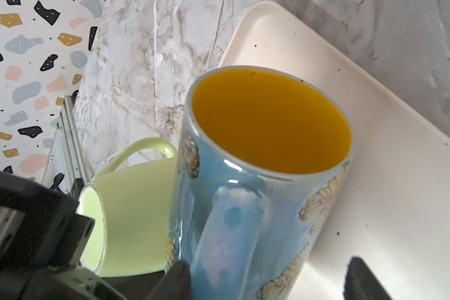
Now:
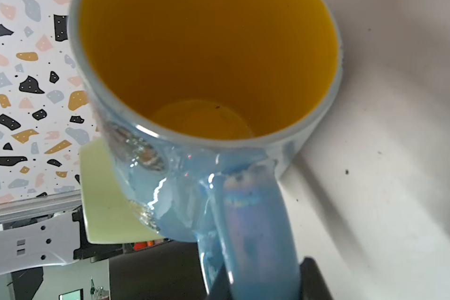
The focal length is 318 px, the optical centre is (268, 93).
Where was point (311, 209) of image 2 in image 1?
hidden
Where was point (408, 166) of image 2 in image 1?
[385, 236]
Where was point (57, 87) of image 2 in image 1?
out of view
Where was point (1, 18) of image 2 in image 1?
out of view
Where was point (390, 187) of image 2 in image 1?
[371, 247]
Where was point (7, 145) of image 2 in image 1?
out of view
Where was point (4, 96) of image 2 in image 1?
out of view
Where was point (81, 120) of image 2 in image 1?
out of view
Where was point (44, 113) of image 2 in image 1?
out of view
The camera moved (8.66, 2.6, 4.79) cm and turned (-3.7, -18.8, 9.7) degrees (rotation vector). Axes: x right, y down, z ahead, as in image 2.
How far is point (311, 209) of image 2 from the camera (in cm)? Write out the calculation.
In image 1: hidden, so can't triangulate
Depth by eye ≈ 15.6 cm
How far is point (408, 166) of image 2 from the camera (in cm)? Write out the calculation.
In image 1: (385, 236)
Lens distortion: small, but non-square pixels can throw off triangulation
Depth by eye ≈ 10.3 cm
